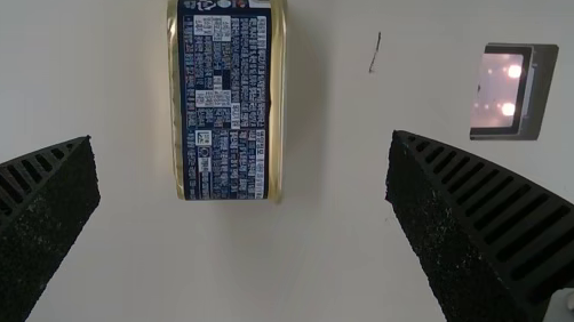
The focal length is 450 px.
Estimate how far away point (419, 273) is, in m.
0.318
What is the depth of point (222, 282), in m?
0.293
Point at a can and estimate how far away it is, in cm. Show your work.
Pixel: (226, 43)
Edge pixels: (172, 97), (284, 97)
Apparent size = 284 - 172 = 112 px
Physical size ≈ 4.9 cm
Distance = focal length × physical size / apparent size = 450 × 4.9 / 112 = 19.7 cm
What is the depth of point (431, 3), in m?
0.258
